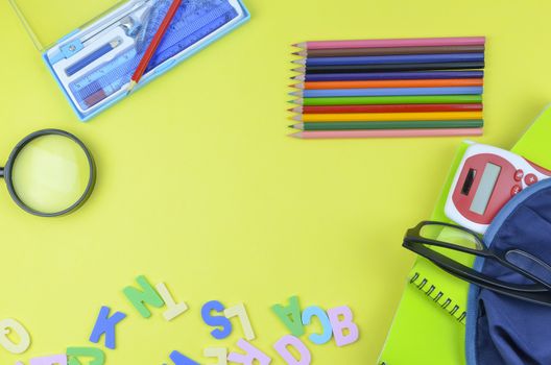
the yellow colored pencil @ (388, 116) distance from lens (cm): 78.3
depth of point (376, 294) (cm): 78.4
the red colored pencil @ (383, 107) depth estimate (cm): 78.3
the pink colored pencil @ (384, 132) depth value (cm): 78.5
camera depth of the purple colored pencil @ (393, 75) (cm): 78.3
